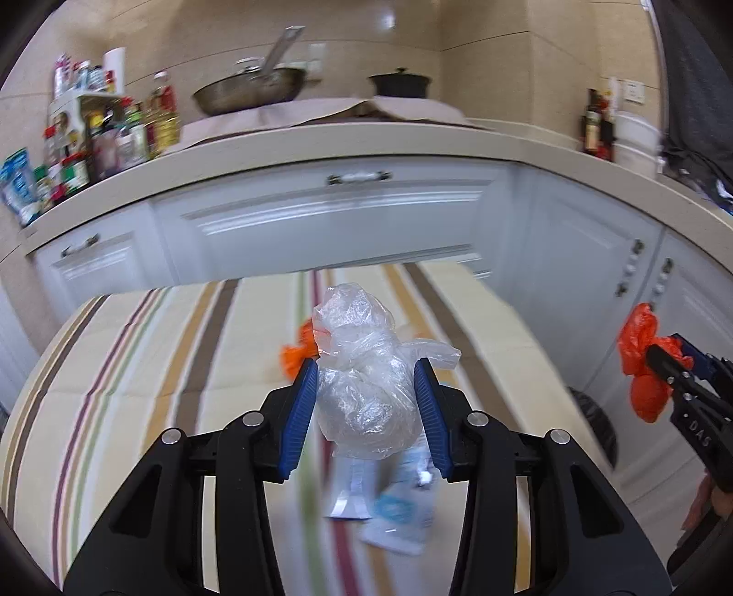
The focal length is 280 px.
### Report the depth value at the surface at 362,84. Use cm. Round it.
About 84cm

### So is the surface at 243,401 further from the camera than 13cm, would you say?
Yes

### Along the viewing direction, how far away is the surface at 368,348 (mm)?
About 128mm

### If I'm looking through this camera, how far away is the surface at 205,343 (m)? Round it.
About 0.30m

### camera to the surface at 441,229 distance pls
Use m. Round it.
About 0.62m

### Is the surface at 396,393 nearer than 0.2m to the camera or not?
Yes

